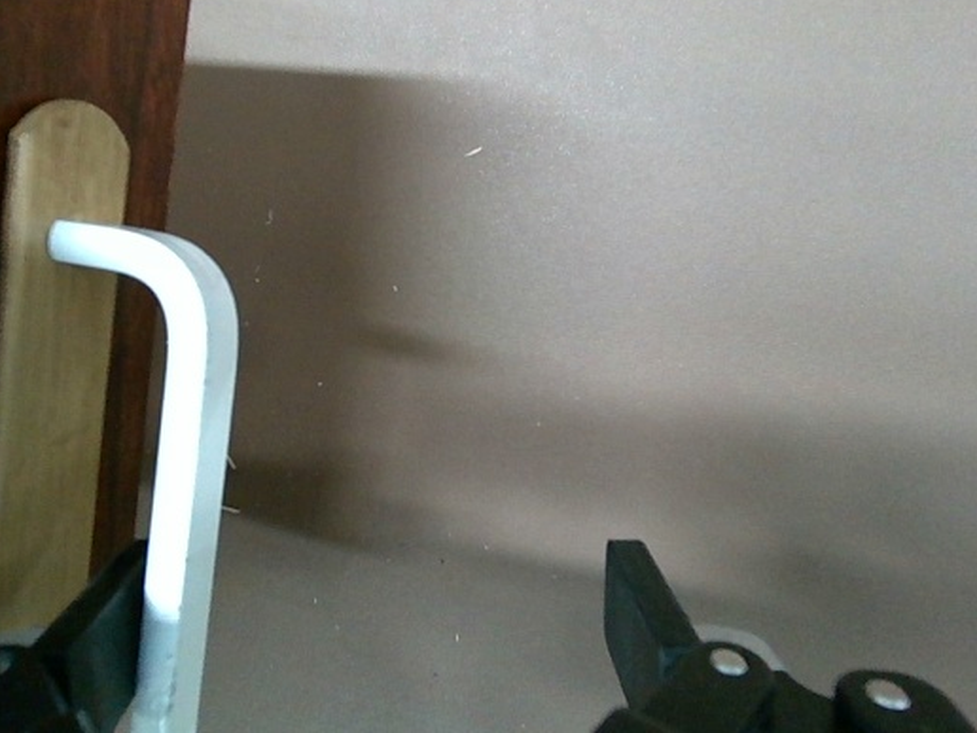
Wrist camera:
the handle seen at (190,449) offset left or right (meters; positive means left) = +0.032
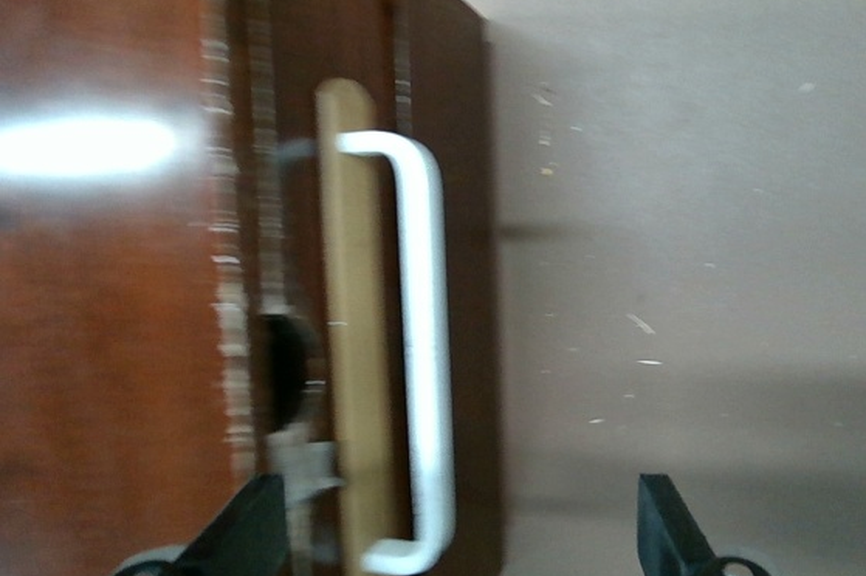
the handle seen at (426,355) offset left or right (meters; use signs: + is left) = +0.016
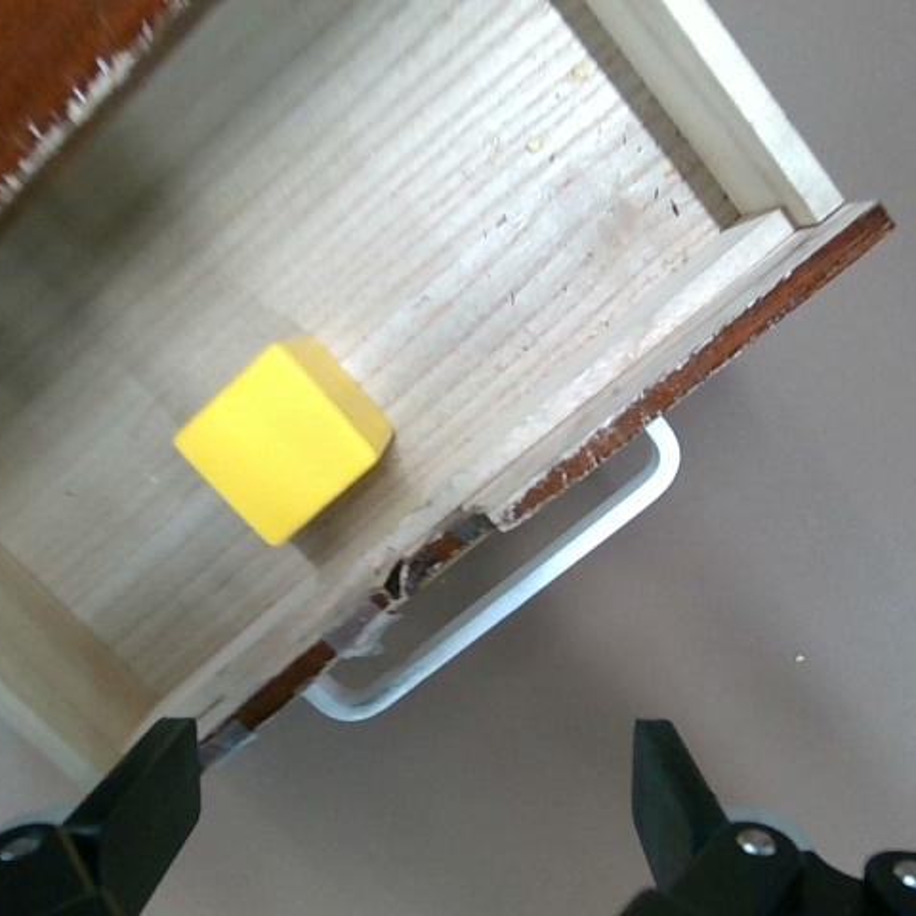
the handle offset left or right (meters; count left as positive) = -0.029
